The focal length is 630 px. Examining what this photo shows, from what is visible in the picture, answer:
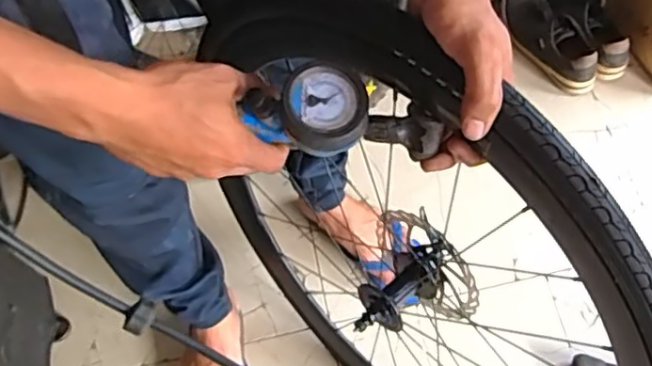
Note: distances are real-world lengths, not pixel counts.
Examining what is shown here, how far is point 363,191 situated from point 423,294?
1.198 feet

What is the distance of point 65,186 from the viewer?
0.68 metres

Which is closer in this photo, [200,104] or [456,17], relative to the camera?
[456,17]

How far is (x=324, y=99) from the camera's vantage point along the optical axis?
18.76 inches

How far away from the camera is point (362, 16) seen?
507 mm

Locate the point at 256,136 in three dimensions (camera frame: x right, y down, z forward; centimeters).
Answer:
(-5.0, -3.4, 50.7)

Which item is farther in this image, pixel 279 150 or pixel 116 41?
pixel 116 41

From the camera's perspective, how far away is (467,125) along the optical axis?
0.42m

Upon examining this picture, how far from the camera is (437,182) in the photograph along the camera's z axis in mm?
1155

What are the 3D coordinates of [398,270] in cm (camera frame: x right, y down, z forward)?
(8.6, 10.2, 73.2)

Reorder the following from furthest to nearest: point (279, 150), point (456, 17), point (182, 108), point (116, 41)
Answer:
1. point (116, 41)
2. point (279, 150)
3. point (182, 108)
4. point (456, 17)

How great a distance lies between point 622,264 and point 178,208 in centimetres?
55.1

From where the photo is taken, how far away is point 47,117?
438 millimetres

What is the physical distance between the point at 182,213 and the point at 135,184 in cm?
9.6

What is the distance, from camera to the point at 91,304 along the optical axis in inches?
43.39

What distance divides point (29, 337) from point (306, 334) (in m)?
0.40

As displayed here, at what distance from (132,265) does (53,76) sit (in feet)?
1.49

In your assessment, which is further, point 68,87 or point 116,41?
point 116,41

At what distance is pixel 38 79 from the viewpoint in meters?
0.42

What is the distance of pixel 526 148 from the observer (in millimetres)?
418

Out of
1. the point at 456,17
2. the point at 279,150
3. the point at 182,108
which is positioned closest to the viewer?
the point at 456,17

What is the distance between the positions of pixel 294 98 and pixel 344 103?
36 millimetres

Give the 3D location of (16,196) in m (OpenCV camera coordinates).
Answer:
(-0.519, 0.029, 1.204)
